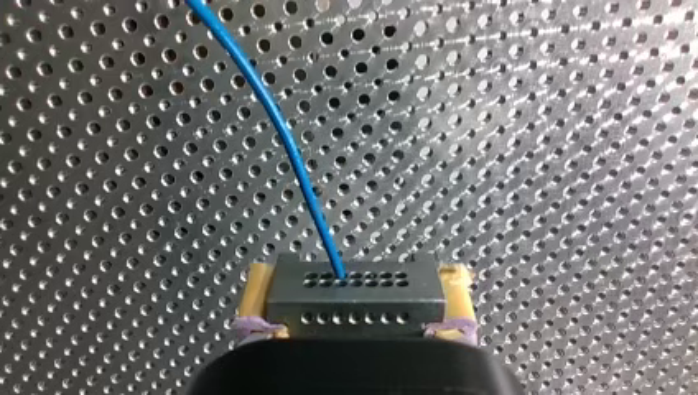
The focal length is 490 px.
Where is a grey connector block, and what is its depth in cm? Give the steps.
Position in the image: (354, 306)
Edge pixels: (265, 296), (443, 296)
Span in pixels = 443 - 265 = 178 px
Real span: about 4.1 cm
Depth = focal length * real span / span in pixels = 490 * 4.1 / 178 = 11.3 cm
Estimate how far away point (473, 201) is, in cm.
35.5
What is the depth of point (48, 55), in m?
0.312
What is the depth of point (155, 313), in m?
0.381
